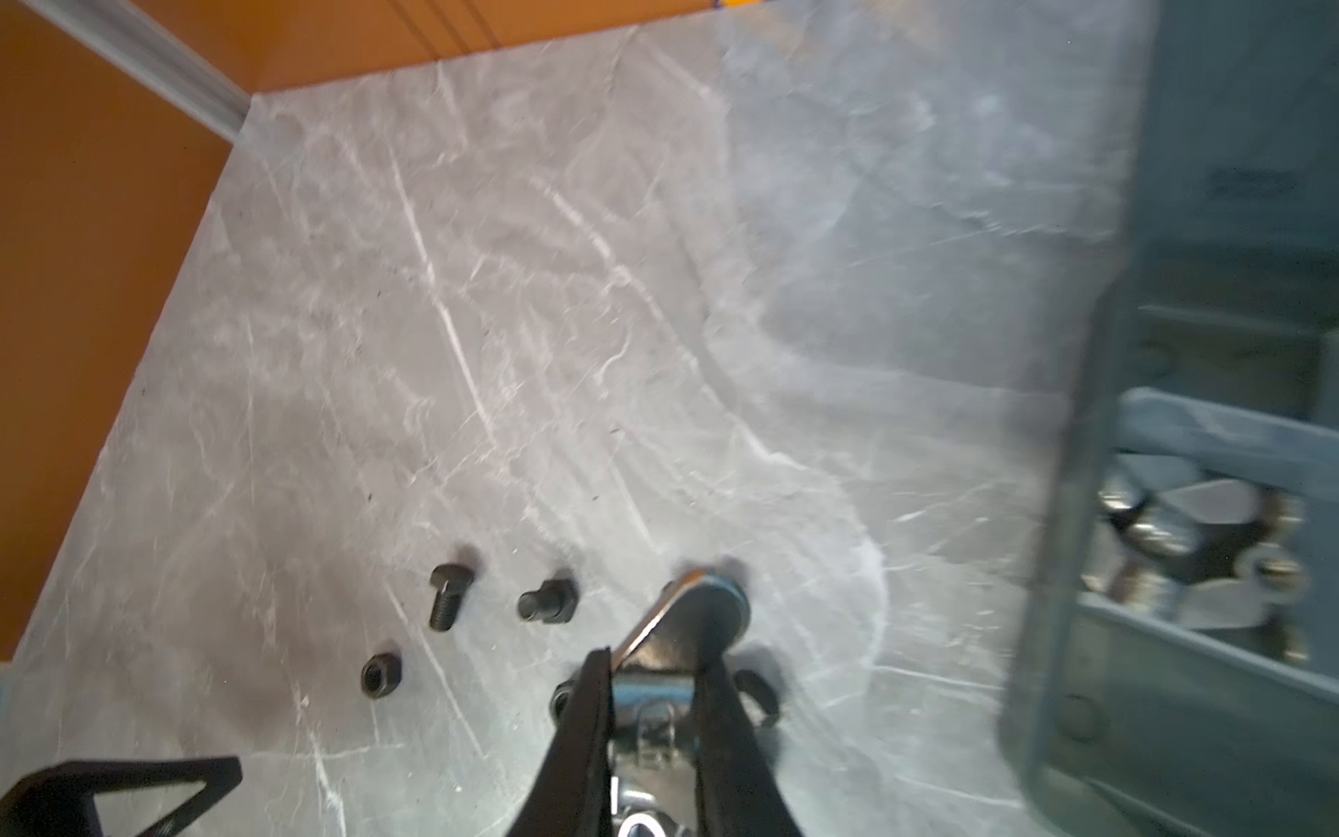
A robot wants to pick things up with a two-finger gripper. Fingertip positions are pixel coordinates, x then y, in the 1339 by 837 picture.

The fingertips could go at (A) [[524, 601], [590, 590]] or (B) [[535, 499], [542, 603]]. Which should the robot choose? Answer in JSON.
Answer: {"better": "A", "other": "finger_hits_object"}

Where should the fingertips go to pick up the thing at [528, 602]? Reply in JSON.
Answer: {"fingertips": [[512, 609], [604, 598]]}

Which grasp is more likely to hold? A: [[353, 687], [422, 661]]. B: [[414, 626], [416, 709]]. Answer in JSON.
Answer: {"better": "A", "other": "misses"}

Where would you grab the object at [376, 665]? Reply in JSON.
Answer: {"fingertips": [[386, 634], [388, 715]]}

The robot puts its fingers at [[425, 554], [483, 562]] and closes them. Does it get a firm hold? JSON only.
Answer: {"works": false, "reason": "slips"}

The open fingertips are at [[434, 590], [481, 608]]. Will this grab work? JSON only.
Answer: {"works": true}

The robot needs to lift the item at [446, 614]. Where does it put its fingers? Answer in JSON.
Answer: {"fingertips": [[430, 645], [482, 557]]}

